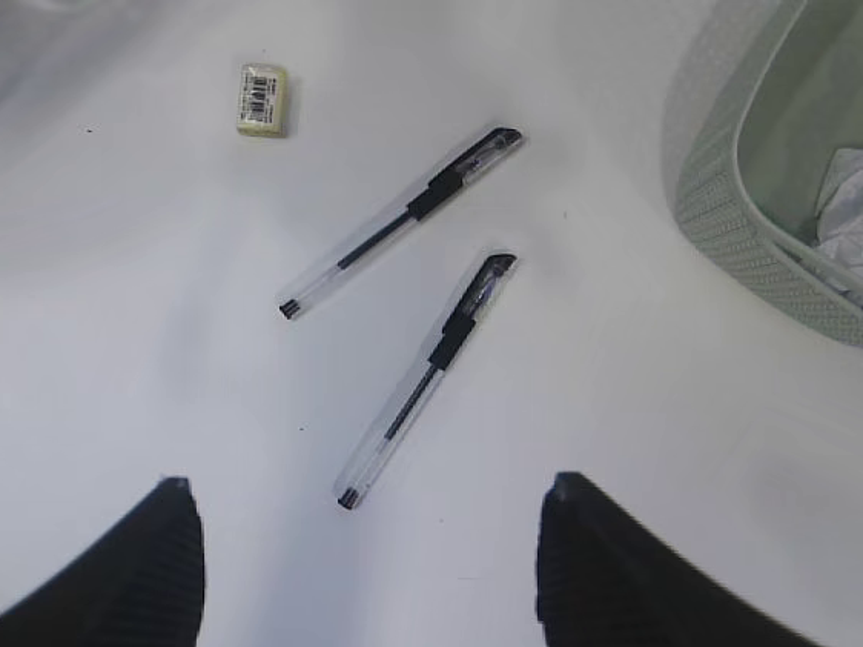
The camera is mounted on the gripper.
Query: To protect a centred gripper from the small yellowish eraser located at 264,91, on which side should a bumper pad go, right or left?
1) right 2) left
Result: 2) left
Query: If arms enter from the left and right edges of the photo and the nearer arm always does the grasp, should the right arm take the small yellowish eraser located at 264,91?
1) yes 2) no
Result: 2) no
